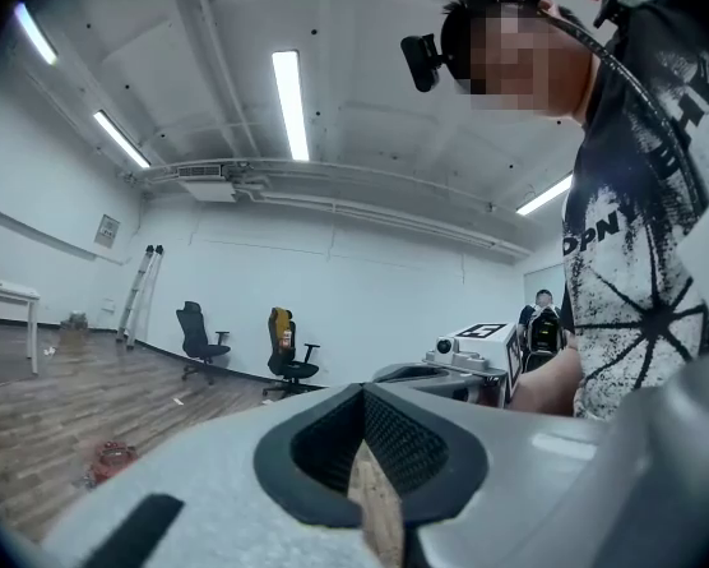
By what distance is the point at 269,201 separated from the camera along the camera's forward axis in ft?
9.008

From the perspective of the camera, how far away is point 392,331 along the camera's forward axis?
2953mm

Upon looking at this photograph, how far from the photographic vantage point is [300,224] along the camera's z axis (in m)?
3.161

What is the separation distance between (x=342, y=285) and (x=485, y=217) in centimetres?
312.7

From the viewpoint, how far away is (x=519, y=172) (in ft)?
7.698

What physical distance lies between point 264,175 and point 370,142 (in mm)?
1682

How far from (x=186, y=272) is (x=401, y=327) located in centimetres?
379.9

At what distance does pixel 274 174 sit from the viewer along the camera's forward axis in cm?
267.9

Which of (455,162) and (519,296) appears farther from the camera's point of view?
(519,296)

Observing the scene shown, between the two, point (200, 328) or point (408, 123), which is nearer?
point (408, 123)

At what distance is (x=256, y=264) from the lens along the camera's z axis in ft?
9.670

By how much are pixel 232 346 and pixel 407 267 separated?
3131 mm

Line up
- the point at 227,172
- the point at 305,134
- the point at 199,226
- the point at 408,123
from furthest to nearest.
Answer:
the point at 199,226 → the point at 227,172 → the point at 408,123 → the point at 305,134

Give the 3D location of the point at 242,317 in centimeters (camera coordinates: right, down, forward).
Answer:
(-175.2, 51.1, 276.2)

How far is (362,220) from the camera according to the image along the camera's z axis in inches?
129.79

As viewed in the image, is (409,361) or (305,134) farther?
(409,361)

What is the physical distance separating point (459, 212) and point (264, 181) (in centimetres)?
345.3

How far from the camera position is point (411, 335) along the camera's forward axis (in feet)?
9.744

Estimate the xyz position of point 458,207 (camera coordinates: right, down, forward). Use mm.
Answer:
(1989, -1491, 3314)

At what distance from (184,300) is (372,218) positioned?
344.4cm

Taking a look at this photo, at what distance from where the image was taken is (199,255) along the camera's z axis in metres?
2.858

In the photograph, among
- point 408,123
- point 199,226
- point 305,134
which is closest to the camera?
point 305,134

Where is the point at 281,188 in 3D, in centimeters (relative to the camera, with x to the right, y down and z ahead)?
(-126.4, -165.5, 303.9)
